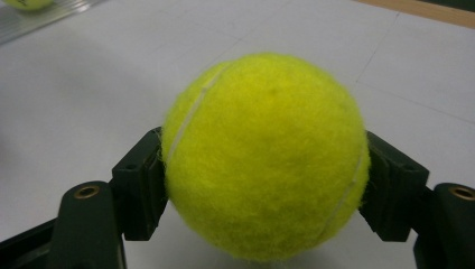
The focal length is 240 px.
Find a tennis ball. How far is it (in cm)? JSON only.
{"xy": [266, 156], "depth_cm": 4.9}
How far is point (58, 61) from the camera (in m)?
0.233
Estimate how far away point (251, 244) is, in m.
0.057
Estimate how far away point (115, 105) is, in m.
0.194
